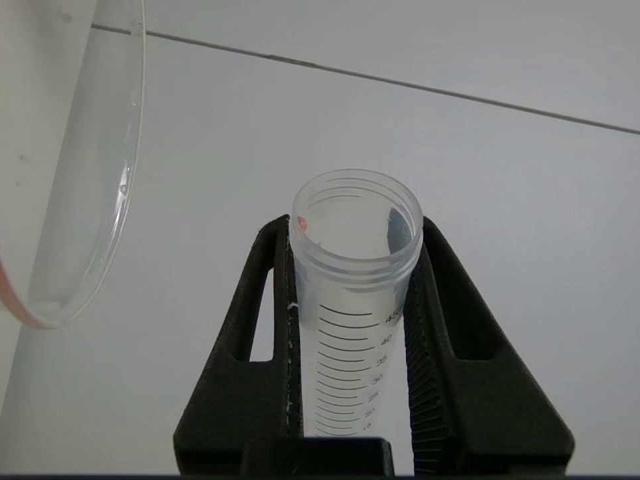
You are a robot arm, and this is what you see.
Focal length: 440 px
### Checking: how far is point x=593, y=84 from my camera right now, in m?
0.477 metres, roughly.

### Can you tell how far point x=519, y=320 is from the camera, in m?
0.400 metres.

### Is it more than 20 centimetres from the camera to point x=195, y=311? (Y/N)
Y

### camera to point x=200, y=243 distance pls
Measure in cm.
Its depth is about 35.1 centimetres.

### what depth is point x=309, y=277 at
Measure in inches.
Around 5.8 inches.

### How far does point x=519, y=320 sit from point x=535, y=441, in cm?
~33.7 centimetres

